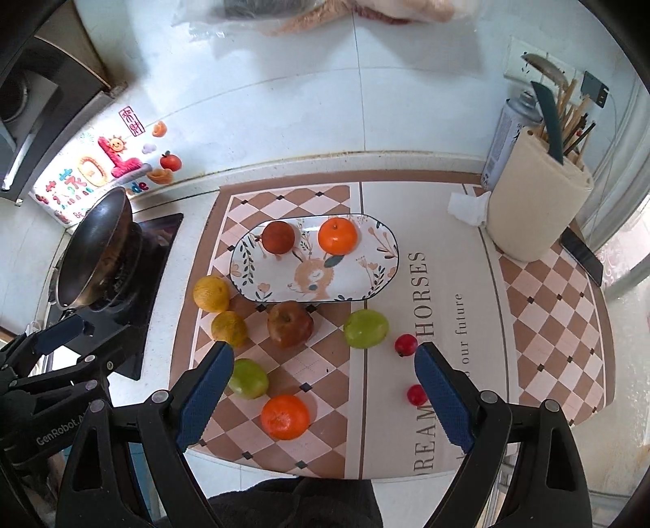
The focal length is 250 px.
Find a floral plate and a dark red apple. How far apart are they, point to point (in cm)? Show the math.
Floral plate: pixel (305, 273), depth ≈ 41.0 cm
Dark red apple: pixel (289, 323), depth ≈ 32.8 cm
Offset in the image plane ≈ 6.8 cm
Depth offset = 41.0 − 32.8 = 8.2 cm
Total distance = √(offset in the image plane² + depth offset²) = √(6.8² + 8.2²) = 10.7 cm
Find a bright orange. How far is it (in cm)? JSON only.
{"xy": [285, 415], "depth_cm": 28.2}
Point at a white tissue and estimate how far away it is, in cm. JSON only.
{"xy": [470, 209], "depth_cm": 41.5}
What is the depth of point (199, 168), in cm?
51.0
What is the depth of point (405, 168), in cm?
49.2
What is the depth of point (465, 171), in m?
0.471
